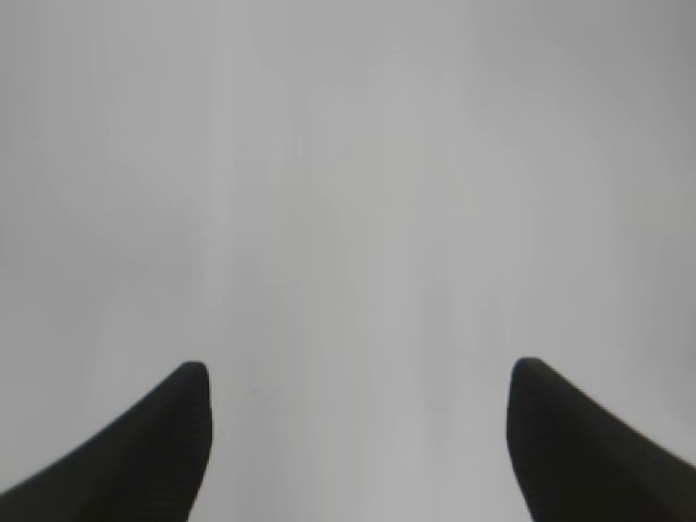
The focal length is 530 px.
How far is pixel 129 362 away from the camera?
318mm

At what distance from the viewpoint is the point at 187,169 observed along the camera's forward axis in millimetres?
354

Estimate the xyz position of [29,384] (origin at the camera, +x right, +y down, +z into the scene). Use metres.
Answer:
(-0.192, 0.083, 0.323)

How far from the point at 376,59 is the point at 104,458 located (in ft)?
1.068

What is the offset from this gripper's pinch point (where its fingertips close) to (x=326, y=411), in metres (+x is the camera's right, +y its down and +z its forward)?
(-0.016, 0.058, 0.173)

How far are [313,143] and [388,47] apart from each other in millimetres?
85

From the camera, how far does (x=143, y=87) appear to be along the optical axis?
14.95 inches

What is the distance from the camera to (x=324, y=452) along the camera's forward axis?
0.287 meters

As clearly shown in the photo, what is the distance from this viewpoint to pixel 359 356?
300 mm

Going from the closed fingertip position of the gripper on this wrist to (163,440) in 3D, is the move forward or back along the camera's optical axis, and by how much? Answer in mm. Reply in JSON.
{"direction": "back", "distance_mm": 27}

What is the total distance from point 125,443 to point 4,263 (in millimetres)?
326

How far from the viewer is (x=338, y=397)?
29.5 centimetres

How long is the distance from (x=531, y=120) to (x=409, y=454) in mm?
209

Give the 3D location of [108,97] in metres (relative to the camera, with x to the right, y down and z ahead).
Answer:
(-0.172, -0.105, 0.381)

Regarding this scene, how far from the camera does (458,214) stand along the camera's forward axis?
0.317 metres

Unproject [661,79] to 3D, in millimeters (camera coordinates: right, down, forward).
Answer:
(188, -101, 326)

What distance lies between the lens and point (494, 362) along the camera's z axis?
0.946 ft

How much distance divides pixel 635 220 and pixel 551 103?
87mm

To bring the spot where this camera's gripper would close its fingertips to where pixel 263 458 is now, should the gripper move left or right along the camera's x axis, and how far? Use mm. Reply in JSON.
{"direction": "left", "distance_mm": 50}

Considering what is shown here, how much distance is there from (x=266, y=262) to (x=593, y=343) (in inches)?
7.42

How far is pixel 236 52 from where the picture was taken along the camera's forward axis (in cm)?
37.8

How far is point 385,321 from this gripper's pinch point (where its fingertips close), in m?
0.185
